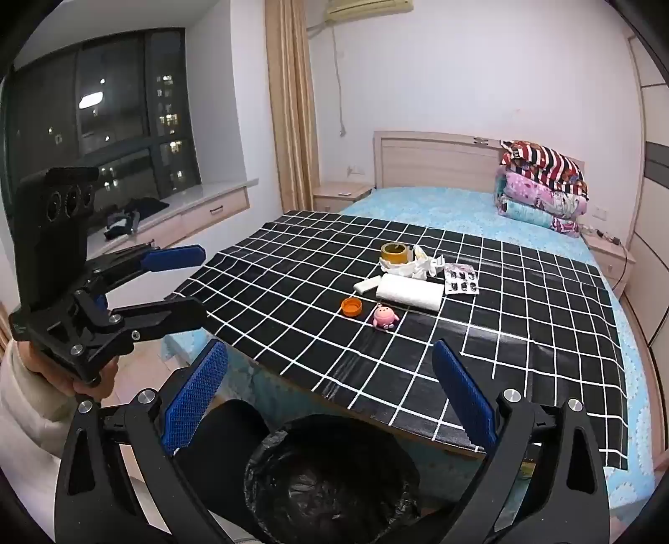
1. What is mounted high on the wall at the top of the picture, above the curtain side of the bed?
It is an air conditioner, only partly in view.
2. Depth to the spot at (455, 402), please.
0.3 ft from the camera.
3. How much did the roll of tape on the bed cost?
Can't tell from the photo.
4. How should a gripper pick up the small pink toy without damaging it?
Close the jaws gently around its body and lift it straight up without squeezing hard.
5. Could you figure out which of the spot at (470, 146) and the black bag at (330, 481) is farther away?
It would be the spot at (470, 146).
